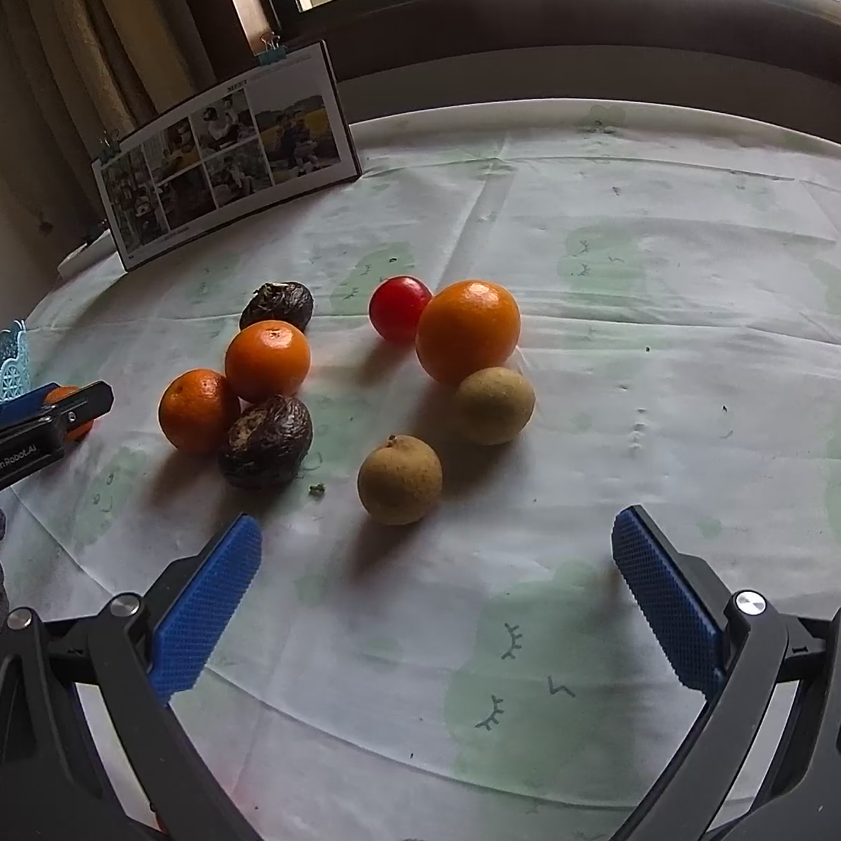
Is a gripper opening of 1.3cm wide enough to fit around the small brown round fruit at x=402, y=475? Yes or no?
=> no
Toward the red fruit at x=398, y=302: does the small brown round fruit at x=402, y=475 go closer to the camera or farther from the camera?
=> farther
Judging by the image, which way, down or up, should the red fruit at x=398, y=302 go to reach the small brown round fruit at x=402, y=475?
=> down
